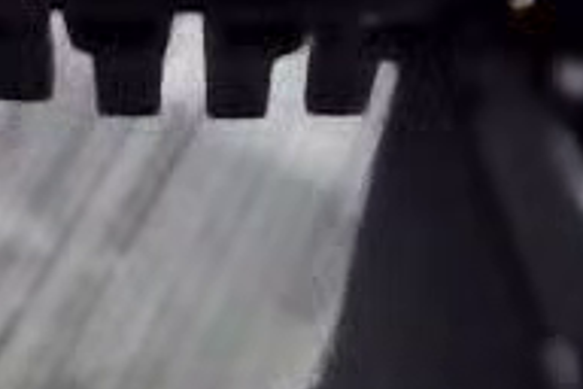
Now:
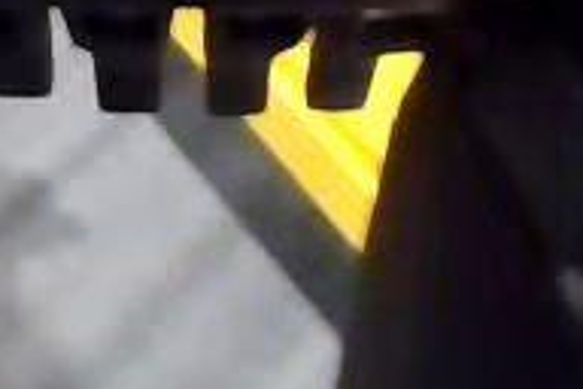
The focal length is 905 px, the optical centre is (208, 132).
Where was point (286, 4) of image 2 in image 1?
on the gripper
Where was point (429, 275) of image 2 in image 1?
on the gripper
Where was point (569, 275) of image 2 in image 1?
on the gripper
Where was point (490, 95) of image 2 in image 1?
on the gripper
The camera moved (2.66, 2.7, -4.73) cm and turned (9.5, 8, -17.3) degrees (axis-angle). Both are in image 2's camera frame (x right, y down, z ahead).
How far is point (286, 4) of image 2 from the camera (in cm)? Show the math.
In image 1: it moves with the camera, so can't triangulate
Depth ≈ 7.5 cm
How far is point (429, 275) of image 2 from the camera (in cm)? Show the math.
In image 1: it moves with the camera, so can't triangulate
Depth ≈ 6.2 cm
